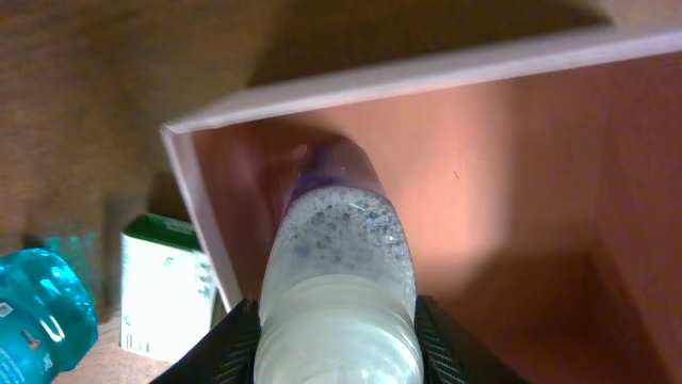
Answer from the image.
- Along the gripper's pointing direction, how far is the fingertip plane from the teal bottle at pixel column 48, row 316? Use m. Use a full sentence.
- In the pointing direction, the distance still to close between the jaws and the teal bottle at pixel column 48, row 316 is 0.075 m.
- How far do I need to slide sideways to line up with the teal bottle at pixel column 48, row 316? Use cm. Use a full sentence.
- The lateral shift required before the jaws line up with the teal bottle at pixel column 48, row 316 is 16.9 cm left.
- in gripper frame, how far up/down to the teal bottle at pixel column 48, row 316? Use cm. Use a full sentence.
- For the arm to point straight at the teal bottle at pixel column 48, row 316, its up/down shift in the gripper's own frame is 7.9 cm down.
